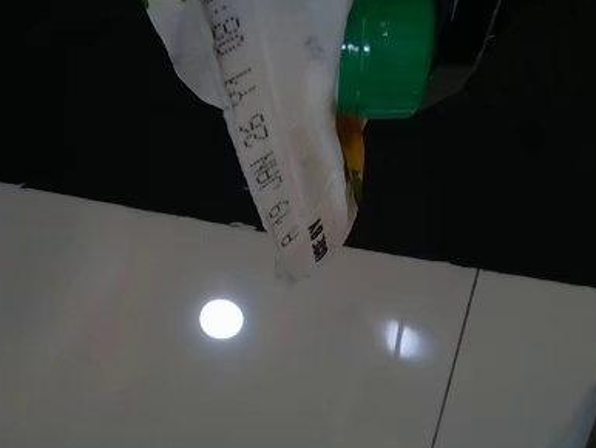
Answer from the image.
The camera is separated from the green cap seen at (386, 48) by 8 cm.
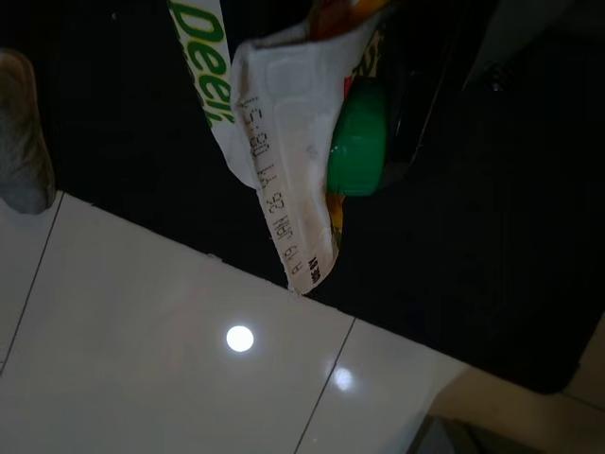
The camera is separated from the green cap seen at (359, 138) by 7 cm.
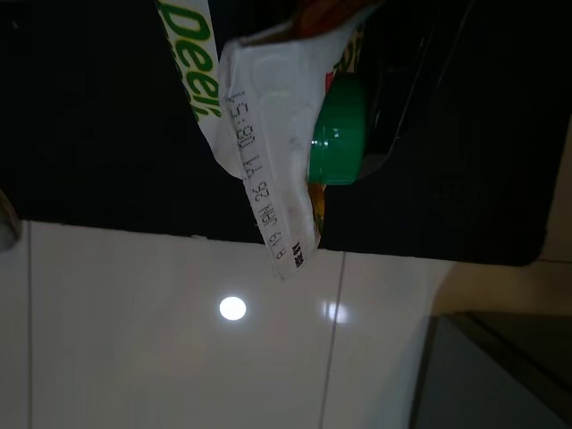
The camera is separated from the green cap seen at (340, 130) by 8 cm.
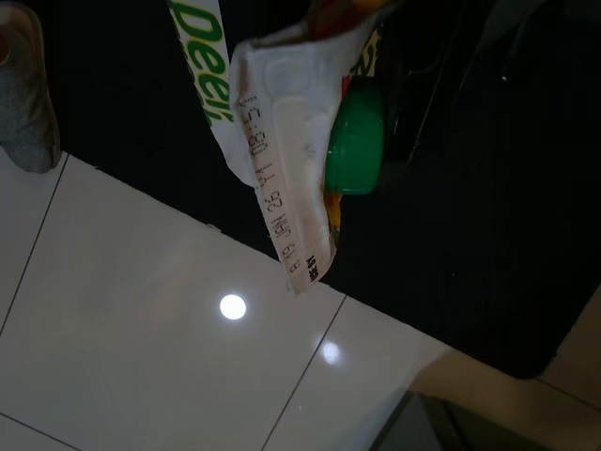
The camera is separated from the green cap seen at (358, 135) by 7 cm.
